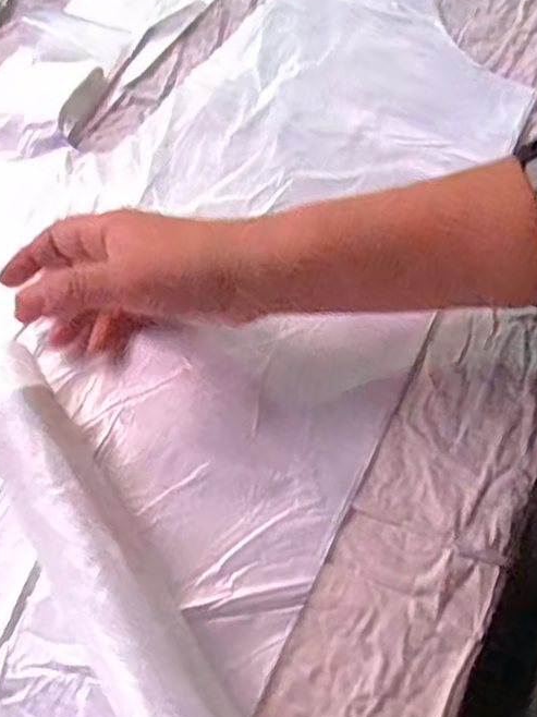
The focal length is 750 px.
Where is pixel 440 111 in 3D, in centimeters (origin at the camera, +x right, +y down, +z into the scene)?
(10.3, -14.8, 44.7)

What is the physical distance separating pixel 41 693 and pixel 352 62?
389 mm

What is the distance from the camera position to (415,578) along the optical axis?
1.153 ft

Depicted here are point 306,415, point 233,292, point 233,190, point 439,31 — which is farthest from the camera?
point 439,31

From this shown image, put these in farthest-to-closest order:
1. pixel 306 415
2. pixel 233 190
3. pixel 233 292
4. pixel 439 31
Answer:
1. pixel 439 31
2. pixel 233 190
3. pixel 306 415
4. pixel 233 292

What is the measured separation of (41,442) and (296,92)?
10.43 inches

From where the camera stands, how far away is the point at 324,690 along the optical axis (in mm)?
334

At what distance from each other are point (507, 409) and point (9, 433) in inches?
9.39

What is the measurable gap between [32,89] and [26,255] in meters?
0.144

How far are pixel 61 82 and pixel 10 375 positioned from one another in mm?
206

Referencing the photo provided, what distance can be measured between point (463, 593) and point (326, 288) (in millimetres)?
150

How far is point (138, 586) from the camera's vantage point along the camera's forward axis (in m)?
0.314

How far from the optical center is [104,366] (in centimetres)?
39.2

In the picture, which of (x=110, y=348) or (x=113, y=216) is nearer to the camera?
(x=113, y=216)

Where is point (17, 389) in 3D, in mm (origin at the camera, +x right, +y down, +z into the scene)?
(-115, 14, 341)

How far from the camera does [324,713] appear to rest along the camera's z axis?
1.083ft

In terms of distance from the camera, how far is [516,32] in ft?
1.553

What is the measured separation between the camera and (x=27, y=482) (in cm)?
32.5

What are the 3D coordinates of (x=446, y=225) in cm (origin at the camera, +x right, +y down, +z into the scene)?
(7.6, -5.8, 32.5)

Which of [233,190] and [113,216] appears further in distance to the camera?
[233,190]

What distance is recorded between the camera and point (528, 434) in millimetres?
383

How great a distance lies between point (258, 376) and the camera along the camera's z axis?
387mm

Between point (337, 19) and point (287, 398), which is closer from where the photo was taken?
point (287, 398)
